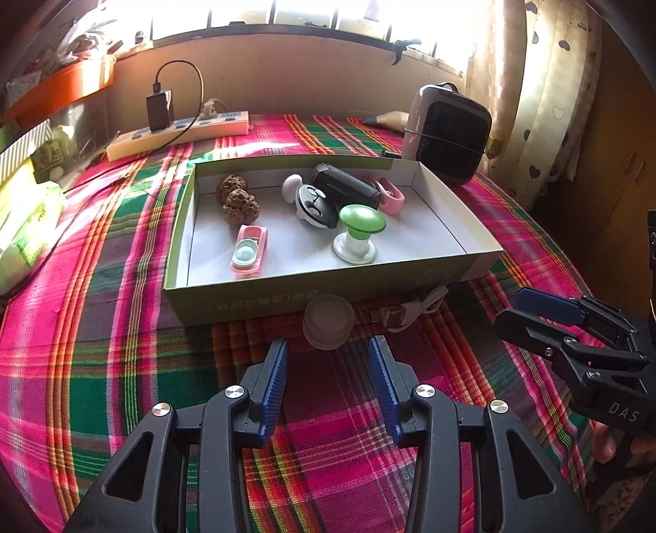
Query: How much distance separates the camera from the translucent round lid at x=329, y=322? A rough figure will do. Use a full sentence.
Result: The distance from the camera to the translucent round lid at x=329, y=322 comes out to 0.13 meters.
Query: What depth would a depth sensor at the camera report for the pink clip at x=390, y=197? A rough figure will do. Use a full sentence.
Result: From the lens, the pink clip at x=390, y=197 is about 0.22 meters away.
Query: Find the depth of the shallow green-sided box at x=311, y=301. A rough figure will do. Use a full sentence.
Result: The shallow green-sided box at x=311, y=301 lies at roughly 0.14 meters from the camera.
